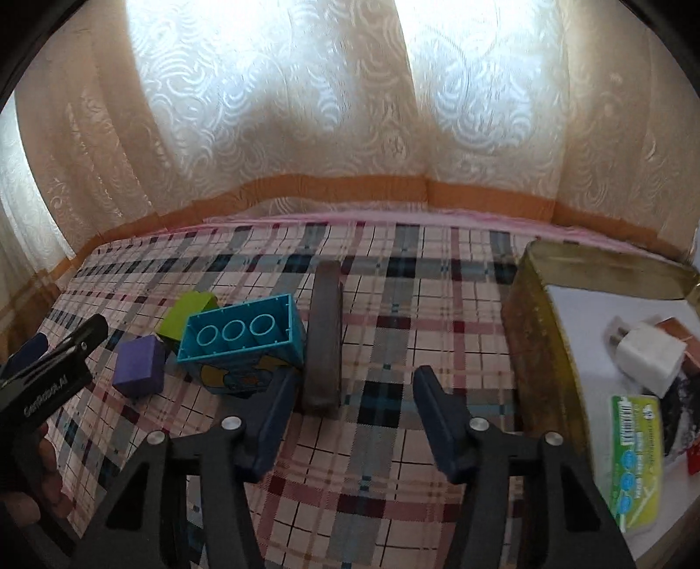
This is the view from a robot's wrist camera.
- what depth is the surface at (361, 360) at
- approx. 152 mm
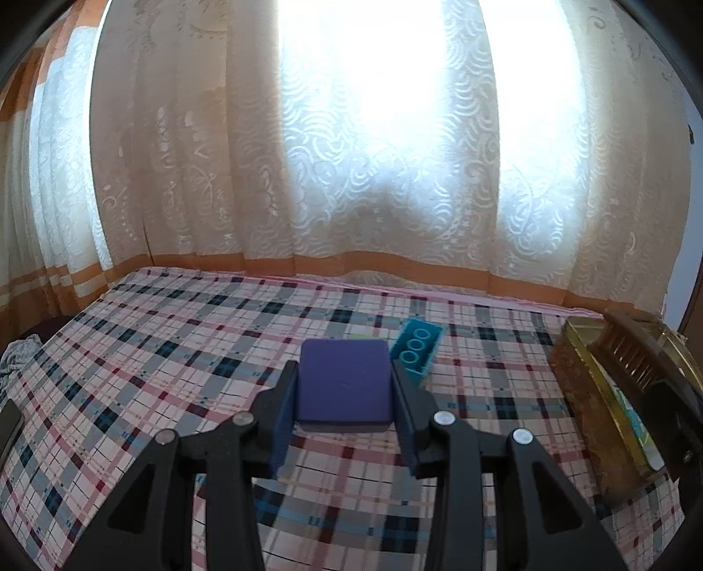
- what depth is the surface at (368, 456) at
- approx. 159 mm
